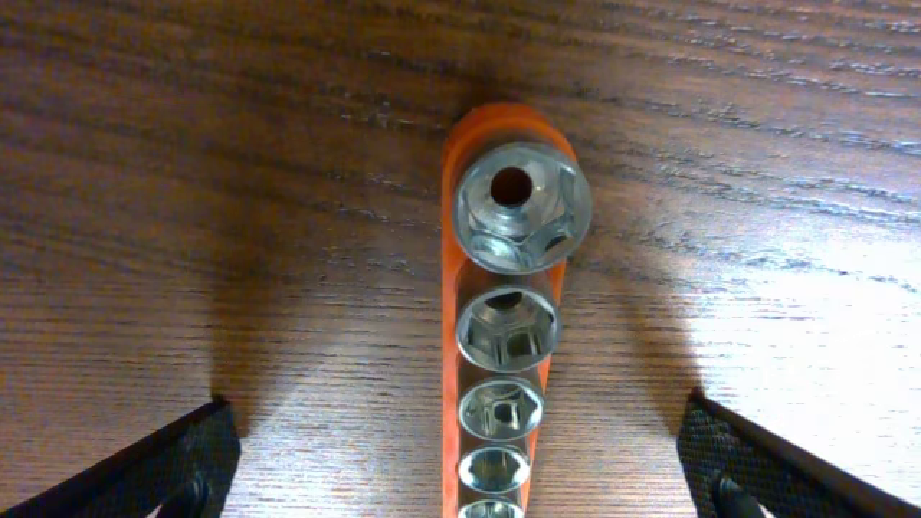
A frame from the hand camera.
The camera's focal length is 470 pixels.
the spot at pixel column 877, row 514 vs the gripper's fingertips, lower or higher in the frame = lower
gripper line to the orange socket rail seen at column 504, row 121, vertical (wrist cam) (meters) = 0.062 up
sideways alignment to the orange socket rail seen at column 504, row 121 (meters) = 0.007 to the right
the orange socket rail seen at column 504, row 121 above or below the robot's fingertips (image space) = above
